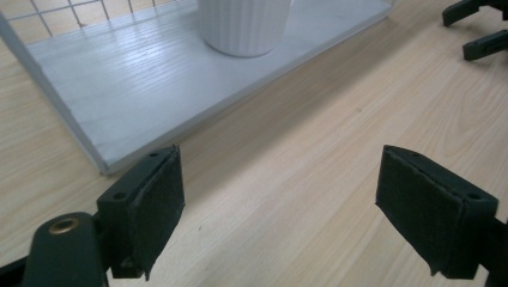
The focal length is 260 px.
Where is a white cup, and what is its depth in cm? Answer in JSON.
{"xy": [242, 24], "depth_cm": 20.8}
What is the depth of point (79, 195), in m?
0.17
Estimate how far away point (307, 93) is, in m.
0.25
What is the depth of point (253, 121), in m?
0.22
